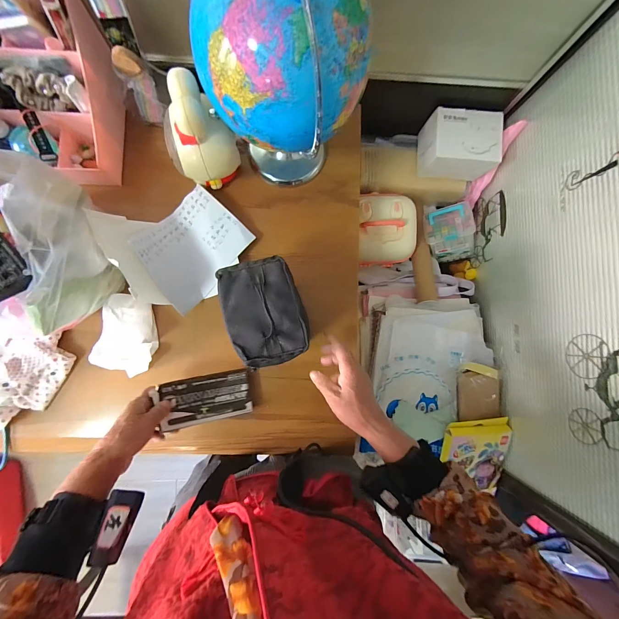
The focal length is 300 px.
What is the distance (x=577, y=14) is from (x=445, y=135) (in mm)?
230

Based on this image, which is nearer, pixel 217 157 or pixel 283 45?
pixel 283 45

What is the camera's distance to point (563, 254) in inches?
21.49

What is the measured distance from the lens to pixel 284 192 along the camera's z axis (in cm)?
59.8

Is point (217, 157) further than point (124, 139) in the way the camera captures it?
No

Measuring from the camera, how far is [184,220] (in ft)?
1.813

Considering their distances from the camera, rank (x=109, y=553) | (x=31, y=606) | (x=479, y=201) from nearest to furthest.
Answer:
(x=31, y=606)
(x=109, y=553)
(x=479, y=201)

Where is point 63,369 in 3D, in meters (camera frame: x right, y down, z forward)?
(-0.429, 0.104, 0.515)

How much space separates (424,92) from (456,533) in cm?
89.3

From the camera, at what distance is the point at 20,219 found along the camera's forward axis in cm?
36.8

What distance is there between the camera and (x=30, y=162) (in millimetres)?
398

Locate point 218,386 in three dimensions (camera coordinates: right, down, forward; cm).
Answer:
(-15.5, 13.0, 50.1)

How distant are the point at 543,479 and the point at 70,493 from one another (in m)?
0.783

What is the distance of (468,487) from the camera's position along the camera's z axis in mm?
369

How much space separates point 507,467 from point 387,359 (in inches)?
14.13

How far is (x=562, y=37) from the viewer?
49.5cm

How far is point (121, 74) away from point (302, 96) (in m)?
0.359

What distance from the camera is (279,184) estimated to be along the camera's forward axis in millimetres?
600

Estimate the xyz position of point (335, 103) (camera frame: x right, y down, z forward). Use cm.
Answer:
(3.1, -24.4, 35.1)

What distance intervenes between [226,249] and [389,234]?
367 millimetres

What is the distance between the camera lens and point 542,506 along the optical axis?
1.867 ft

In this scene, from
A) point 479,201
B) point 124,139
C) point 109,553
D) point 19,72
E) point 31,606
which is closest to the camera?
point 31,606

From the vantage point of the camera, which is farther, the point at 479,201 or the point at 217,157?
the point at 479,201
